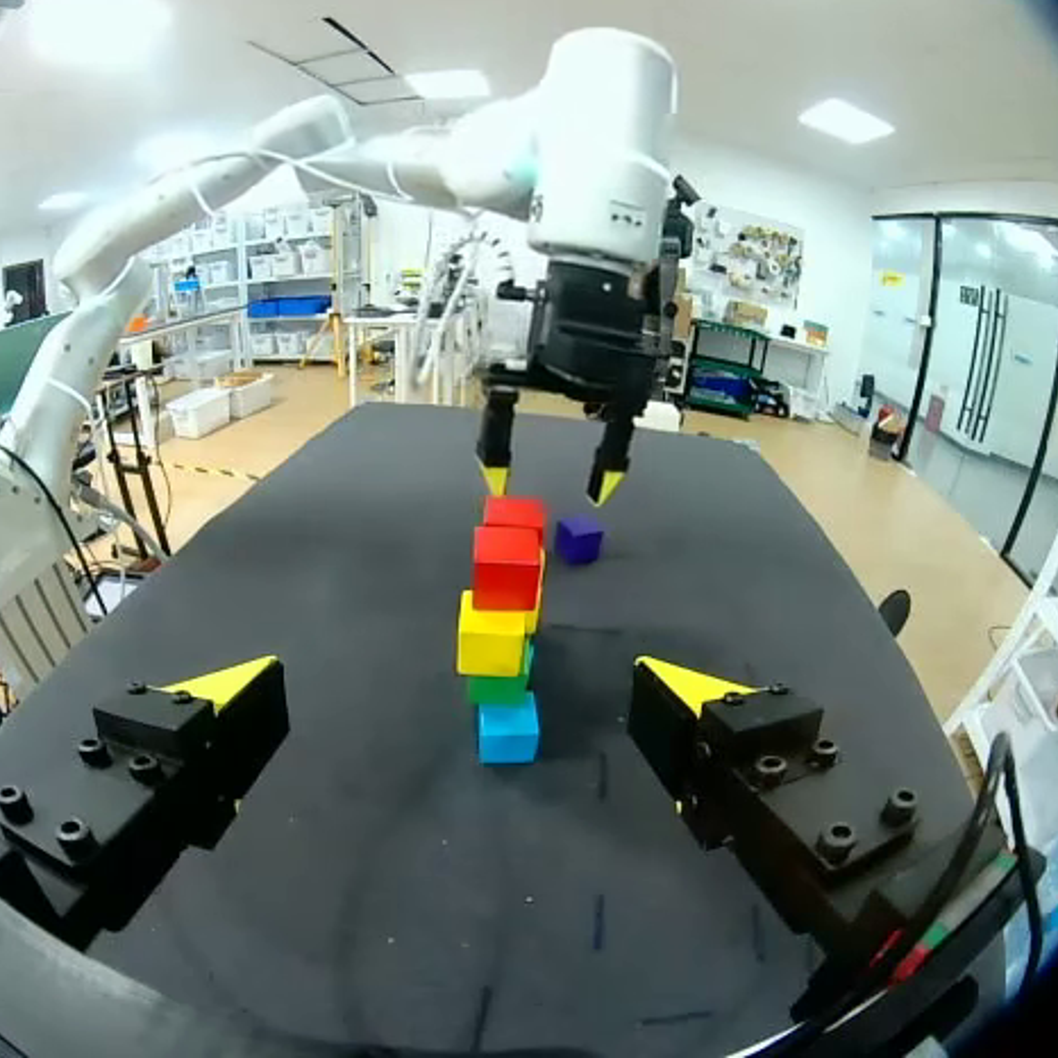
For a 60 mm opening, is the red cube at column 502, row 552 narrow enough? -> Yep
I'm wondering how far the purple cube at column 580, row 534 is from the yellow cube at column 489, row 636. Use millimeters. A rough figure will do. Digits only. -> 209
